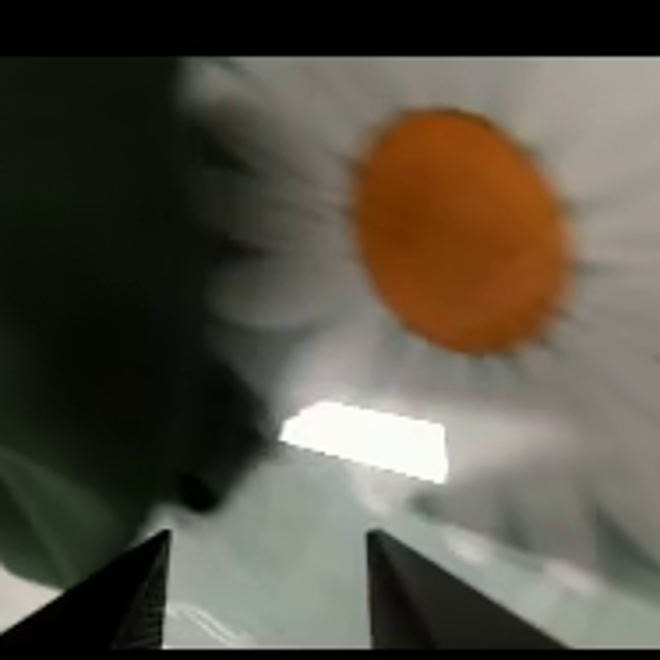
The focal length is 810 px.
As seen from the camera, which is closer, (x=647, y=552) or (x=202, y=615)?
(x=647, y=552)

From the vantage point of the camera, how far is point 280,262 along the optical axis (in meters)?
0.164

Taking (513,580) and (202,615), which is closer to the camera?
(513,580)

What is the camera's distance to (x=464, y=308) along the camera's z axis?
143 mm

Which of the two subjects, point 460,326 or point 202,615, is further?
point 202,615

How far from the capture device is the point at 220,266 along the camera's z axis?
175 mm

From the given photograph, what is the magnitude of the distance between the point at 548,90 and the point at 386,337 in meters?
0.053

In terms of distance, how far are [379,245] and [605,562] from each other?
0.070m

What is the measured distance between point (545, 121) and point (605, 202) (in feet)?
0.048

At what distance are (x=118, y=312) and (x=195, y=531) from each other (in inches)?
2.93

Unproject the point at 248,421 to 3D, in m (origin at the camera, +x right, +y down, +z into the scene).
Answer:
(-0.019, 0.022, 0.191)

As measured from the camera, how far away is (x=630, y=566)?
14.5cm

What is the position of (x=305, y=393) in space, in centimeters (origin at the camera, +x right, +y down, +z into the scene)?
(-0.5, 1.4, 17.5)

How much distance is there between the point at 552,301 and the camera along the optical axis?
0.133 meters

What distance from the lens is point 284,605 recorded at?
215 millimetres

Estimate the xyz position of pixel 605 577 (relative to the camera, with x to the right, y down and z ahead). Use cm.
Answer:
(5.0, 4.5, 14.9)

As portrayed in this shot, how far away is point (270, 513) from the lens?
0.660ft

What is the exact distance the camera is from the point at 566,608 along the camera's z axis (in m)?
0.157

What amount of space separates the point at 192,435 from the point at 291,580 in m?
0.046

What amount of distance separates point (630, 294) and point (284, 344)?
2.85 inches

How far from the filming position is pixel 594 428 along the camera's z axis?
13.8 cm
